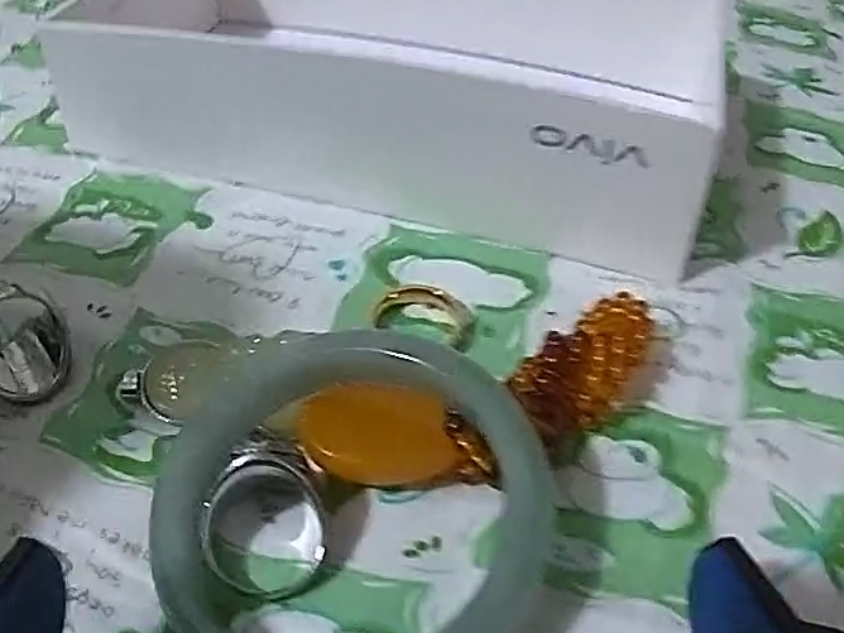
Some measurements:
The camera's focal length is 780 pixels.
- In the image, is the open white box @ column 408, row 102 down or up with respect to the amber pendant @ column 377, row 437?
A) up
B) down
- A
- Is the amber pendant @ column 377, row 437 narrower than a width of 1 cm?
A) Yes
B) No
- B
